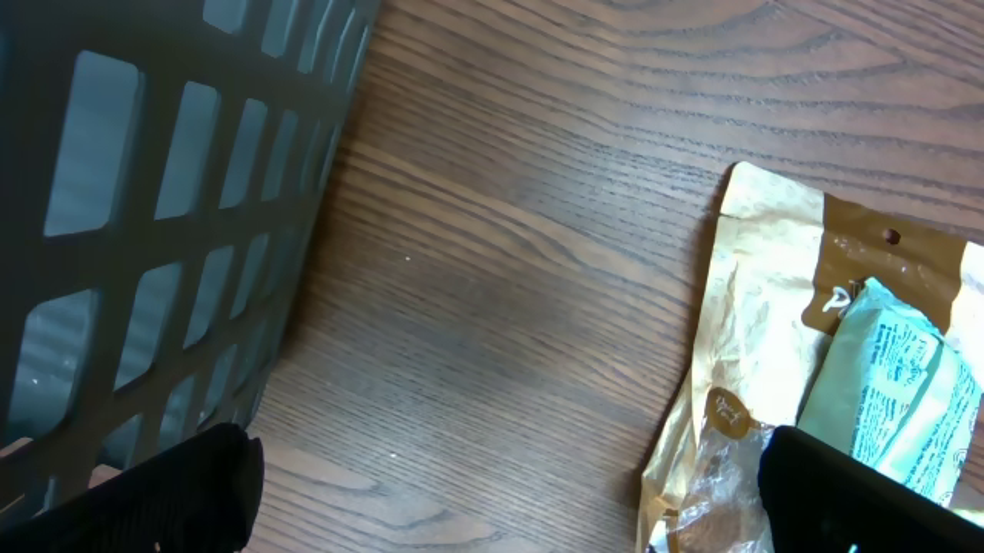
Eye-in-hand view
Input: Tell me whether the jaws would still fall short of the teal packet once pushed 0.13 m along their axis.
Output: No.
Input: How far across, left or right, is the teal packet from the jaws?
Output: Right: 0.157 m.
